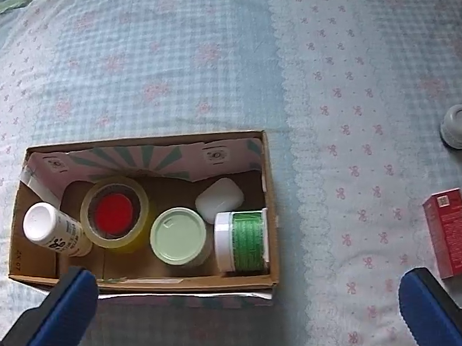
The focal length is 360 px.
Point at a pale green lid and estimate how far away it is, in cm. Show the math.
Position in the image: (179, 232)
Endpoints: (177, 207), (177, 265)
Size in the image = 265 - 207 = 58 px
Physical size ~ 6.9 cm
Distance from the camera = focal length * physical size / size in the image = 360 * 6.9 / 58 = 42.8 cm
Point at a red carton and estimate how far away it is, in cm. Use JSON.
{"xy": [450, 232], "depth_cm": 37.2}
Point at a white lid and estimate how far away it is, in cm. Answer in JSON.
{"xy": [39, 219], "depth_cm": 35.7}
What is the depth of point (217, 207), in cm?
43.9
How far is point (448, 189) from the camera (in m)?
0.428
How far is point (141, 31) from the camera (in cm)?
59.3
